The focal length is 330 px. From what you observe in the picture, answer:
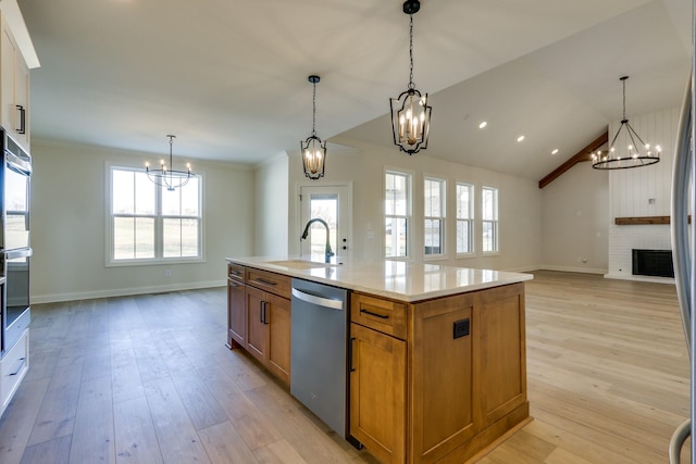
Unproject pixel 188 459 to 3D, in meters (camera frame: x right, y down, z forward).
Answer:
(-0.80, 1.14, 1.65)

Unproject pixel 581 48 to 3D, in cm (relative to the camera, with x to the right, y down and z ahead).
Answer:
(319, -251, 450)

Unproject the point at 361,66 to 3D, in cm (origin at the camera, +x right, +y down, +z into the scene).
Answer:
(12, -146, 291)

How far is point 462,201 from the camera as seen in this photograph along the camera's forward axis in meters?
7.68

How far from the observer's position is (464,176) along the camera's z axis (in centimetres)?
756

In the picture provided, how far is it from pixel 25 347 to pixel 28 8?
2.31 m

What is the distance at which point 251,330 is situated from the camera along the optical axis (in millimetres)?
2750

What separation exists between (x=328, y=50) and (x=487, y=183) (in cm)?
655

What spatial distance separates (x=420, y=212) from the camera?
6609 millimetres

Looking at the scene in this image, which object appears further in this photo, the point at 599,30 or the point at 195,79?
the point at 599,30

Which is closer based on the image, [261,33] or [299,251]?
[261,33]

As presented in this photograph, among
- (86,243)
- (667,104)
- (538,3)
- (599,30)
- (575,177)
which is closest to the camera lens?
(538,3)

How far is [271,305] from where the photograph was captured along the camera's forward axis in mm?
2434

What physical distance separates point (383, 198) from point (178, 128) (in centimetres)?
341

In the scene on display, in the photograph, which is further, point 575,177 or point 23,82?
point 575,177

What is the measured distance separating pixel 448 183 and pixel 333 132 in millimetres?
3447

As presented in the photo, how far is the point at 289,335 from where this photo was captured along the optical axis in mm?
2213

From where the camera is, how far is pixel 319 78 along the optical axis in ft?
10.3

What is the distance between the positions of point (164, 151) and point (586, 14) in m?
6.04

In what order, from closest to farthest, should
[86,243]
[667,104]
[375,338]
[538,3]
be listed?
[375,338] < [538,3] < [86,243] < [667,104]

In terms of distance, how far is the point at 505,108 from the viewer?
227 inches

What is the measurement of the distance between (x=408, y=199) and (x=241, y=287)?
4.36 m

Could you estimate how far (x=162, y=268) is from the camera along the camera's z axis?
6.07 m
